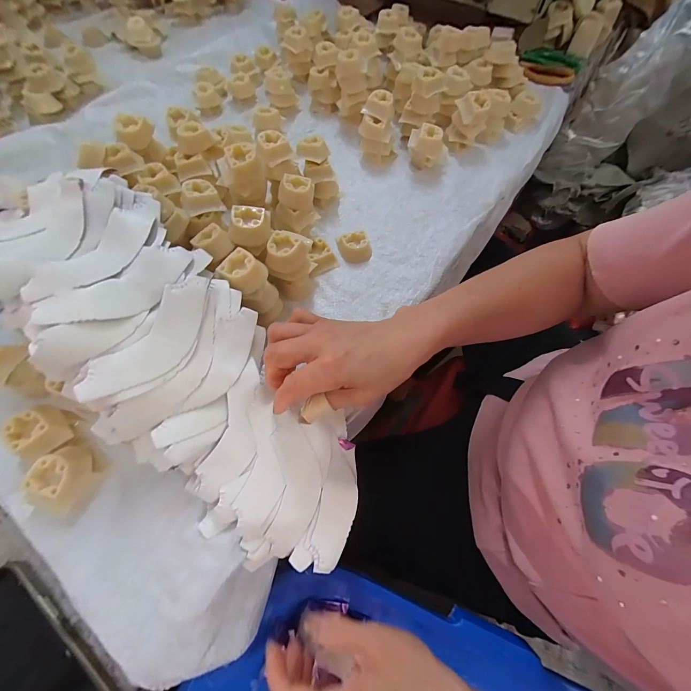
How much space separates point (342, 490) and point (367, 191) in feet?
1.218

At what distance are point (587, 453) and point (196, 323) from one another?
1.012 ft

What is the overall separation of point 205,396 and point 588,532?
28.6 centimetres

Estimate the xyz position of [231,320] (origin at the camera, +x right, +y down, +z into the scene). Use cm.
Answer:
(-9.6, -2.1, 25.5)

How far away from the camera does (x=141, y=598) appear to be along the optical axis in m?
0.223

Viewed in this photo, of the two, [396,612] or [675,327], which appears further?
[396,612]

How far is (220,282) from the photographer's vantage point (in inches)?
10.35

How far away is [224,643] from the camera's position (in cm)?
23.3

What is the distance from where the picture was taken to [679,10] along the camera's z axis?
32.06 inches

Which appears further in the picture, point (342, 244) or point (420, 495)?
point (420, 495)

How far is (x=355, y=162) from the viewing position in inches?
17.37

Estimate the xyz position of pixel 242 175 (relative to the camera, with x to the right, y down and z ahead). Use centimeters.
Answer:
(-10.5, -17.3, 30.8)

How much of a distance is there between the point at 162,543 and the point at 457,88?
63.3 centimetres

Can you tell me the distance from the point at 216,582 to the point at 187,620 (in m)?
0.029

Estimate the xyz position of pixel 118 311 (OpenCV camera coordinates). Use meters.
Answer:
(-0.169, -0.025, 0.225)

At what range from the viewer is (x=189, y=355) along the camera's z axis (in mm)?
240

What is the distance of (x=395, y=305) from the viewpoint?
33.8 centimetres

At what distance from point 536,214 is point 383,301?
1.182 metres

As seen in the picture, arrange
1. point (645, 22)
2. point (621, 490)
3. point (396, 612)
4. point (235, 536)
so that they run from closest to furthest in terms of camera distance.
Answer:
point (621, 490), point (235, 536), point (396, 612), point (645, 22)

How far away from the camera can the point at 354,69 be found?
42.8cm

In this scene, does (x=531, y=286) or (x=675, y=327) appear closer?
(x=675, y=327)

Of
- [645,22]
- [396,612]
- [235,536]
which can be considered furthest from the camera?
[645,22]

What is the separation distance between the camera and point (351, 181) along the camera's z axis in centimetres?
42.7
